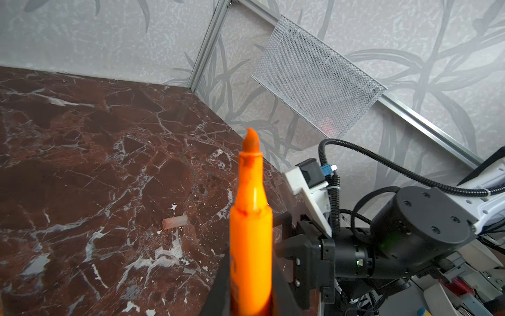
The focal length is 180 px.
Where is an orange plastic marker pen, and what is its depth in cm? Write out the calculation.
Pixel: (251, 220)
Edges: (230, 222), (272, 222)
Span in the image = 272 - 230 = 42 px
Real span ≈ 1.4 cm
Depth = focal length · real span / span in the image = 180 · 1.4 / 42 = 6.0 cm
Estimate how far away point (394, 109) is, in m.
0.523
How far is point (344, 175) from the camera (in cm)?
64.1
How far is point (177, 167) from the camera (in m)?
0.388
